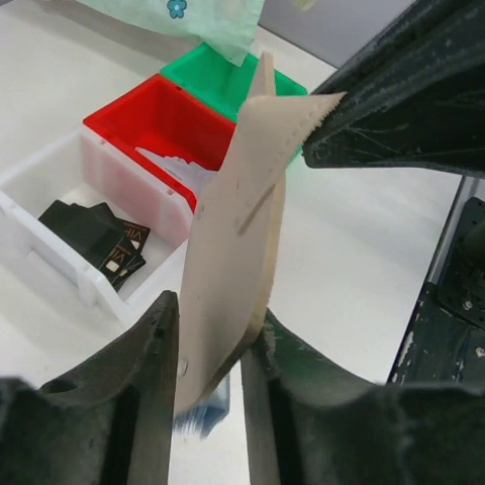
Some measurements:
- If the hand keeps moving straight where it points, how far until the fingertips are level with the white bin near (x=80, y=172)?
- 28.8 cm
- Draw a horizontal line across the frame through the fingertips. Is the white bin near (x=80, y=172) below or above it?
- above
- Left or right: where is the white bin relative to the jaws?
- left
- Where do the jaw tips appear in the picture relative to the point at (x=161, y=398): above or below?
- above
